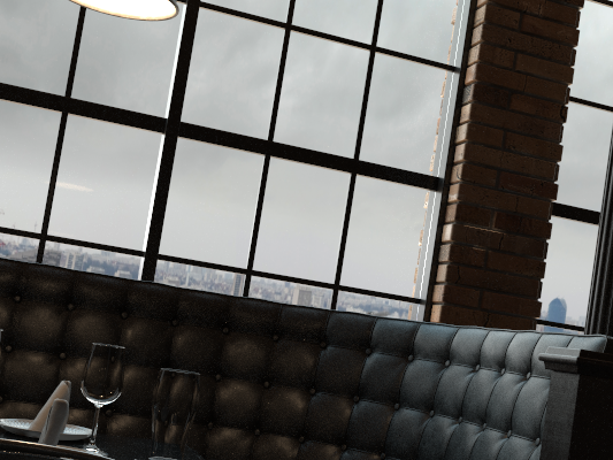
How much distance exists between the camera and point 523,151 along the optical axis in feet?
14.8

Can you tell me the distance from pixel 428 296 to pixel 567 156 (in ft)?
3.28

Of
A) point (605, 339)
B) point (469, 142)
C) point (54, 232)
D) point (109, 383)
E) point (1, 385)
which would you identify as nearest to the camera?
point (109, 383)

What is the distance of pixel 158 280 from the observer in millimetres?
4276

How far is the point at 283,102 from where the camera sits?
446cm

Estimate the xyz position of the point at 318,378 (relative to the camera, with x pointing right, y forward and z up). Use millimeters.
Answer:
(41, 3633, -532)

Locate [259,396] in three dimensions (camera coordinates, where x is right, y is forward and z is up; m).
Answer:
(-0.17, 3.66, -0.60)

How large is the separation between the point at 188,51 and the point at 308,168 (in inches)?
27.5

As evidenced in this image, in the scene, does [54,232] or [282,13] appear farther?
[282,13]

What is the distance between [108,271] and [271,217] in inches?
28.1

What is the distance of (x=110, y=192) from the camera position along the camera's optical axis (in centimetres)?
425

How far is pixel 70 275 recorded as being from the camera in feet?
12.0

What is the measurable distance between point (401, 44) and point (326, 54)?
360mm

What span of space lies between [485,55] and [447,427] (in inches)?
76.3

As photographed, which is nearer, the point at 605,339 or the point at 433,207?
the point at 605,339

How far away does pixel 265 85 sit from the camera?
4.45 meters

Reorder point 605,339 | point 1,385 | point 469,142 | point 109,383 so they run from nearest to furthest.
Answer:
point 109,383 < point 605,339 < point 1,385 < point 469,142

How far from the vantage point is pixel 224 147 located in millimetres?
4383

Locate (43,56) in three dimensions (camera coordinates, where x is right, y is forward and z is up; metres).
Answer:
(-1.04, 4.23, 0.68)

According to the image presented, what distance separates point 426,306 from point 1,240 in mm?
1774

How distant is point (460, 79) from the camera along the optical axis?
181 inches

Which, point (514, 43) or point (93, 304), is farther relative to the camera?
point (514, 43)

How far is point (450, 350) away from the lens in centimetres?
335
